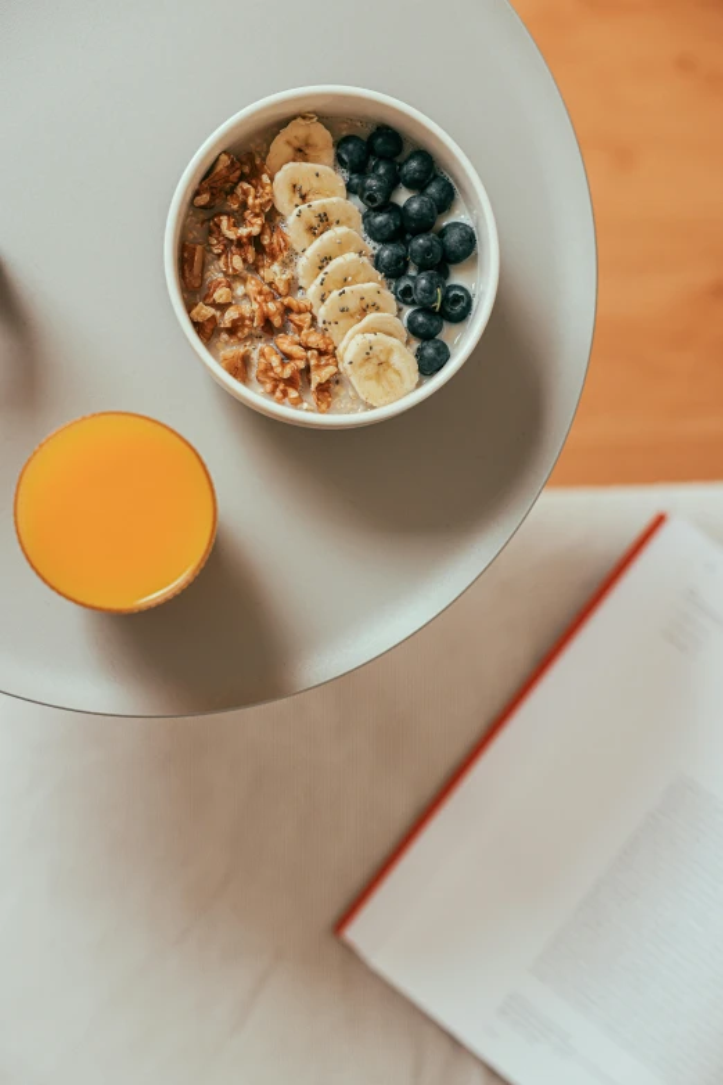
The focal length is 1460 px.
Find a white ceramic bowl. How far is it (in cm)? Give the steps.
Position in the image: (353, 111)
Edge pixels: (292, 92), (406, 408)
Size in the image = sqrt((406 - 292)^2 + (408 - 92)^2) = 336 px
Real size ≈ 13.9 cm
Depth = focal length * real size / size in the image = 1460 * 13.9 / 336 = 60.4 cm
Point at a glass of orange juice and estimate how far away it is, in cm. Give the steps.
Position in the image: (115, 512)
Edge pixels: (27, 463), (205, 561)
Size in the image = sqrt((205 - 27)^2 + (561 - 463)^2) = 203 px
Real size ≈ 8.9 cm
Depth = focal length * real size / size in the image = 1460 * 8.9 / 203 = 64.0 cm
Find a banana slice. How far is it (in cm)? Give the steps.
Position in the image: (341, 277)
Edge pixels: (306, 295), (369, 262)
Size in the image = sqrt((369 - 306)^2 + (295 - 262)^2) = 71 px
Real size ≈ 3.0 cm
Depth = focal length * real size / size in the image = 1460 * 3.0 / 71 = 61.7 cm
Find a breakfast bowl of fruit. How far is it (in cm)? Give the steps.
Position in the image: (331, 258)
Edge pixels: (287, 92), (376, 419)
Size in the image = sqrt((376 - 287)^2 + (419 - 92)^2) = 339 px
Real size ≈ 14.4 cm
Depth = focal length * real size / size in the image = 1460 * 14.4 / 339 = 62.0 cm
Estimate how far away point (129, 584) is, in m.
0.640
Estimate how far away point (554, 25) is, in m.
0.845
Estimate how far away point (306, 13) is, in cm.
64.7
